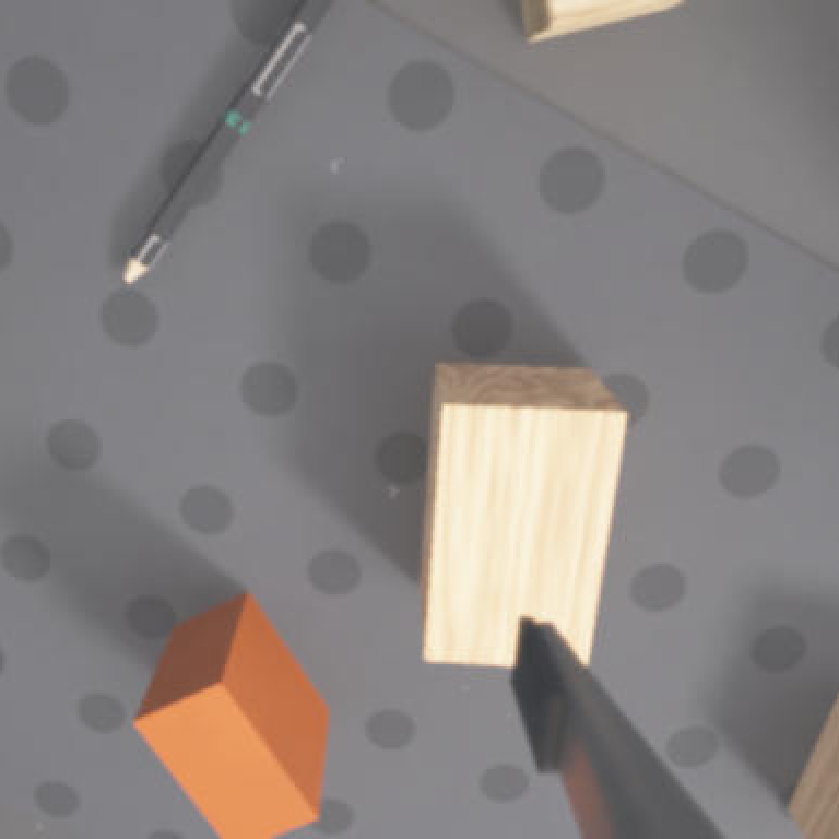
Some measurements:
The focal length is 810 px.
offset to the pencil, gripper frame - left 0.8 in, then up 2.6 in, then forward 5.4 in
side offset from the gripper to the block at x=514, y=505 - right 2.3 in
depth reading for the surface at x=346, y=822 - 12.2 in
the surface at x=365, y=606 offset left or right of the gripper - right 0.8 in
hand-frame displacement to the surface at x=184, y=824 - left 1.9 in, then down 7.4 in, then forward 5.9 in
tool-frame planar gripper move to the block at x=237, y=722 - left 0.7 in, then down 3.7 in
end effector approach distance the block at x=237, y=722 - 3.9 in
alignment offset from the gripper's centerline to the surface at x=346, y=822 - right 0.6 in, then down 7.1 in
